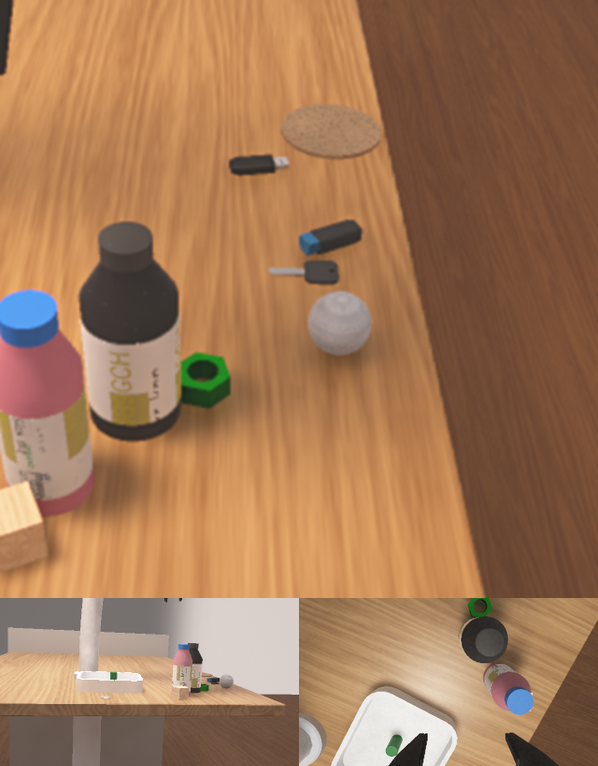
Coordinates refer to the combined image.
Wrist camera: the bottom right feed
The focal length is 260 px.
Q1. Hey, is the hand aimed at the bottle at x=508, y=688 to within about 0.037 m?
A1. No

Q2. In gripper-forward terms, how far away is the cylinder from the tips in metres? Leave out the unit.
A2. 0.198

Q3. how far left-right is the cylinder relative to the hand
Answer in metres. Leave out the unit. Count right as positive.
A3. -0.098

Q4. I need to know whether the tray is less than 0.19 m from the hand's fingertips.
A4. No

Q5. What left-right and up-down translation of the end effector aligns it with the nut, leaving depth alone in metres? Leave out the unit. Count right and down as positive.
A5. (0.042, -0.099)

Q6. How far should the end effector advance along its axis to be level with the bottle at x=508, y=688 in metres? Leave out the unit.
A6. 0.128

